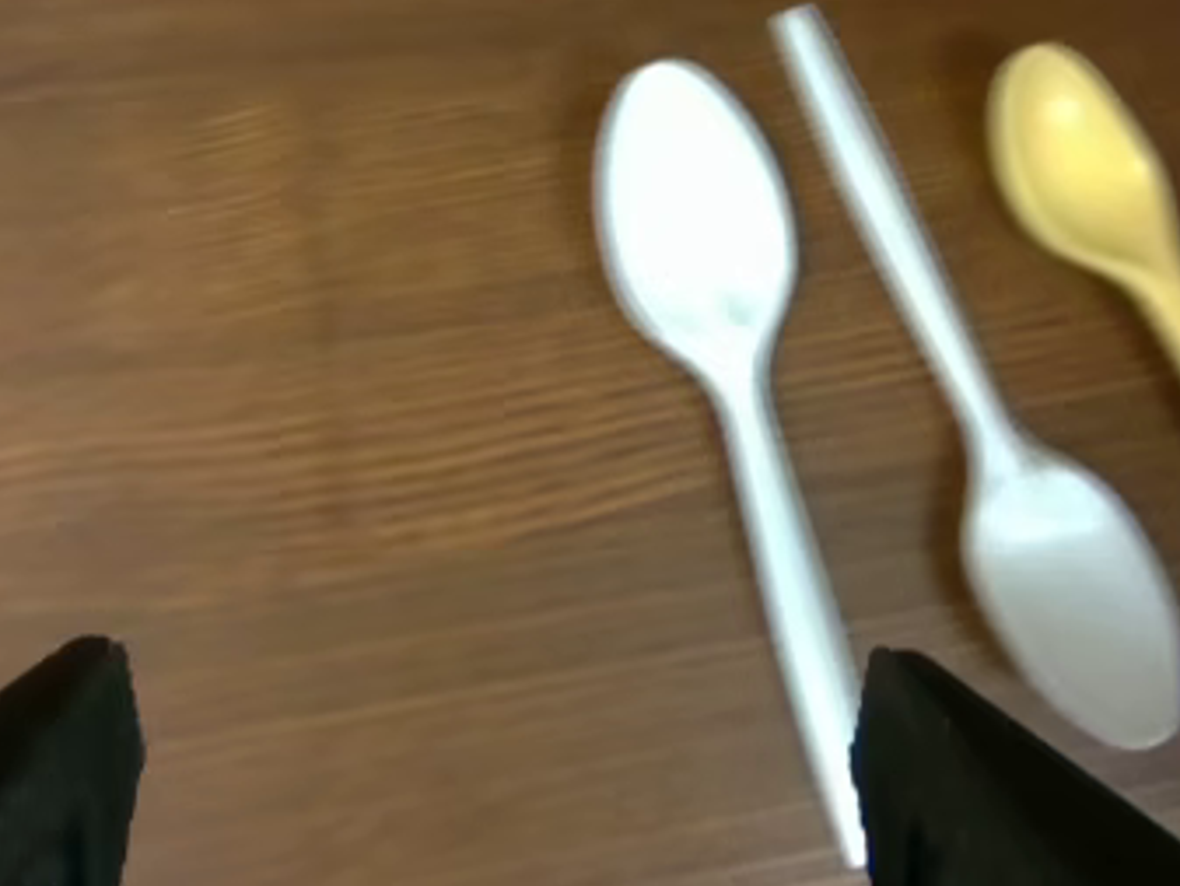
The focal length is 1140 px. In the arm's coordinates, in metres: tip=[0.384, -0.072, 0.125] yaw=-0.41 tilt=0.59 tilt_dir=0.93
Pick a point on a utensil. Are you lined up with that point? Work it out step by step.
Utensil: at (1076, 159)
Spot straight below the gripper: (395, 549)
Gap right in the image ~ 0.143 m
Gap up in the image ~ 0.082 m
Image right, in the arm's axes = (cos(yaw), sin(yaw)) = (cos(-0.41), sin(-0.41)) = (0.917, -0.399)
Image up, in the arm's axes = (-sin(yaw), cos(yaw)) = (0.399, 0.917)
Move = gap right * image right + gap up * image up = 0.143 * (0.917, -0.399) + 0.082 * (0.399, 0.917) = (0.164, 0.018) m
New position = tip + move = (0.384, -0.072) + (0.164, 0.018) = (0.548, -0.054) m
Distance to move = sqrt(0.164**2 + 0.018**2) = 0.165 m
Lined up (within 0.02 m)? 0.165 >= 0.02, so no
